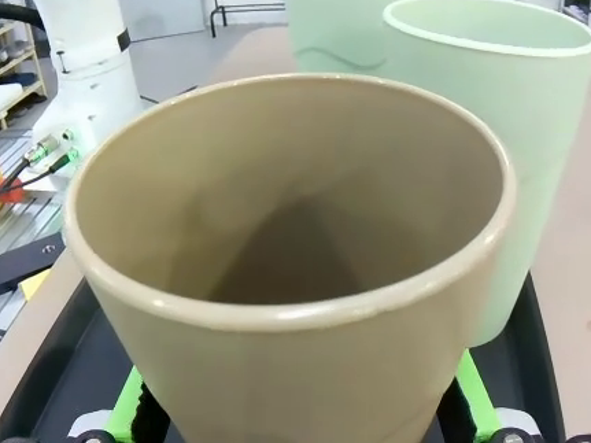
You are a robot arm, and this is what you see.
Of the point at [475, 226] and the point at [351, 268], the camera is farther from the point at [351, 268].
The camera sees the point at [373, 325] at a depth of 2.5 inches.
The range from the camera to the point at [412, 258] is 4.9 inches.
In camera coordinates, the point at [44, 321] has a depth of 10.6 inches.
